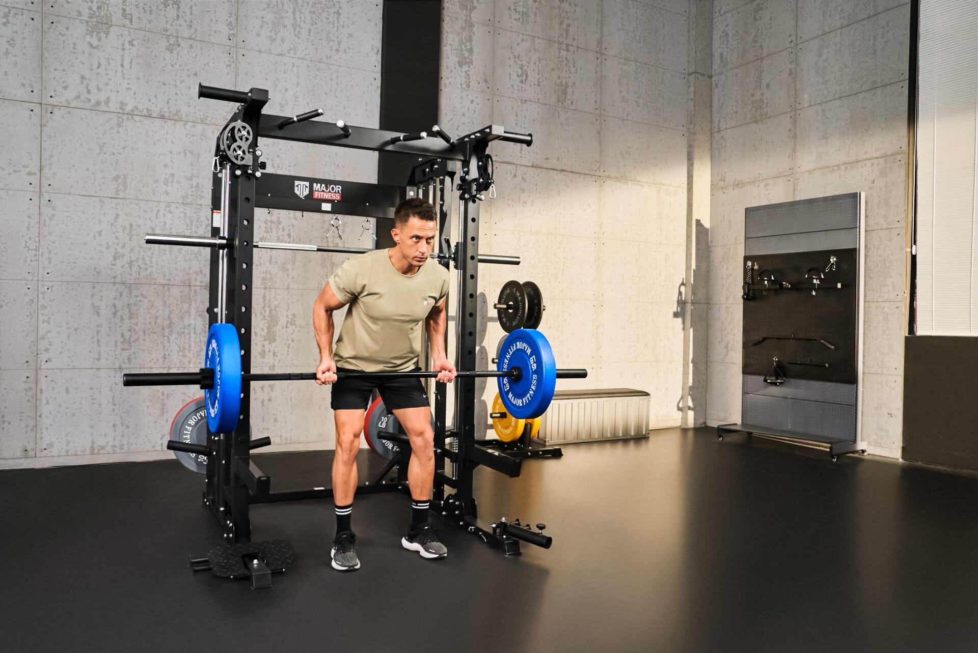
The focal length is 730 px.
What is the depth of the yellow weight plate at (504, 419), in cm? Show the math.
Edges: (491, 406), (521, 435)
Physical span ≈ 32.6 cm
Span in the image = √((521 − 491)² + (435 − 406)²) = 42 px
Depth = focal length × physical span / span in the image = 730 × 32.6 / 42 = 566.6 cm
